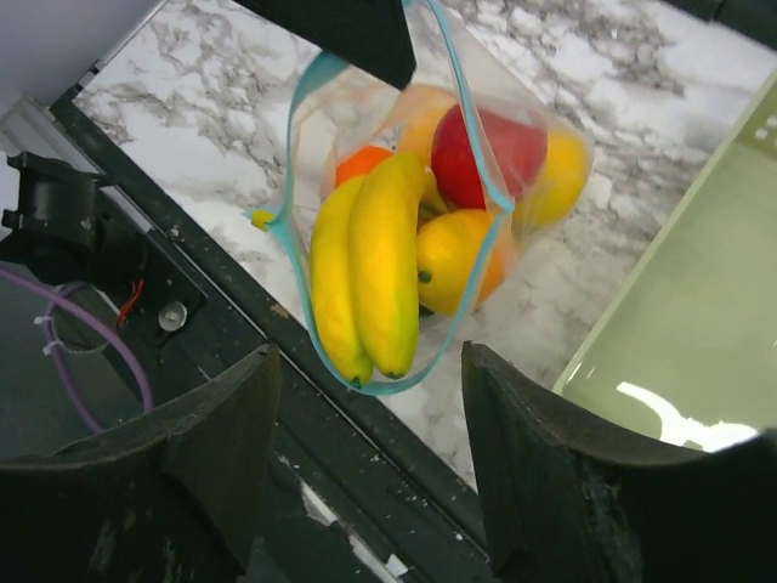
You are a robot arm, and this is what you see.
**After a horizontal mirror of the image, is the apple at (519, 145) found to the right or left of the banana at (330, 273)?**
Left

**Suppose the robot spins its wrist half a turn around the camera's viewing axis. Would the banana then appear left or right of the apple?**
Right

